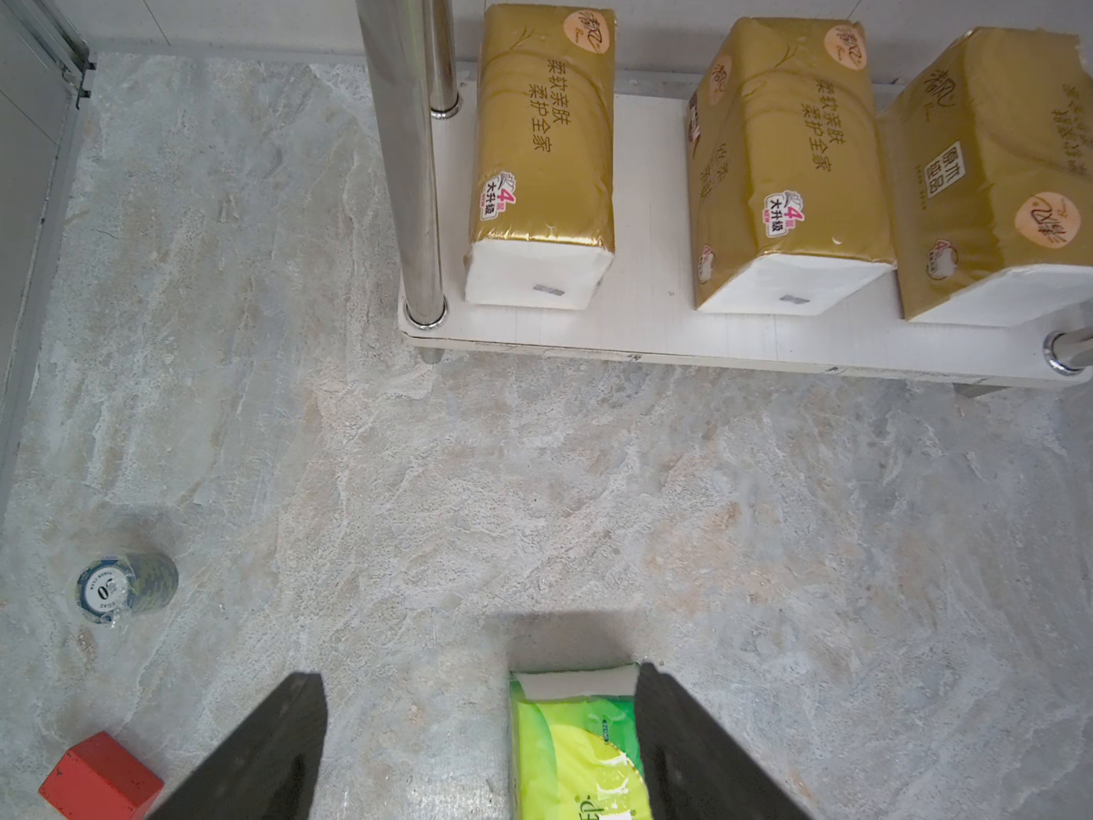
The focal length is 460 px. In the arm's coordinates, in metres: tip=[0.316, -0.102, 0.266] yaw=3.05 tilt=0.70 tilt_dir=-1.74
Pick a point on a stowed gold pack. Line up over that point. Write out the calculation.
Stowed gold pack: at (544, 225)
Where the gripper would land: (461, 583)
Offset right in the image: about 0.040 m
Offset up in the image: about 0.181 m
Image right, in the arm's axes = (cos(yaw), sin(yaw)) = (cos(3.05), sin(3.05)) = (-0.996, 0.091)
Image up, in the arm's axes = (-sin(yaw), cos(yaw)) = (-0.091, -0.996)
Move = offset right * image right + offset up * image up = 0.040 * (-0.996, 0.091) + 0.181 * (-0.091, -0.996) = (-0.056, -0.177) m
Goal = tip + move = (0.316, -0.102) + (-0.056, -0.177) = (0.260, -0.279) m
Length of the move = sqrt((-0.056)^2 + (-0.177)^2) = 0.186 m
Lined up to begin with (within 0.02 m)? 0.186 >= 0.02, so no
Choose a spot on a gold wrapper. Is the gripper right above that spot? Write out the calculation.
Gold wrapper: at (998, 150)
Where the gripper would land: (461, 583)
Offset right in the image: about 0.304 m
Offset up in the image: about 0.234 m
Image right, in the arm's axes = (cos(yaw), sin(yaw)) = (cos(3.05), sin(3.05)) = (-0.996, 0.091)
Image up, in the arm's axes = (-sin(yaw), cos(yaw)) = (-0.091, -0.996)
Move = offset right * image right + offset up * image up = 0.304 * (-0.996, 0.091) + 0.234 * (-0.091, -0.996) = (-0.324, -0.205) m
Goal = tip + move = (0.316, -0.102) + (-0.324, -0.205) = (-0.008, -0.307) m
Length of the move = sqrt((-0.324)^2 + (-0.205)^2) = 0.383 m
Lined up (within 0.02 m)? 0.383 >= 0.02, so no
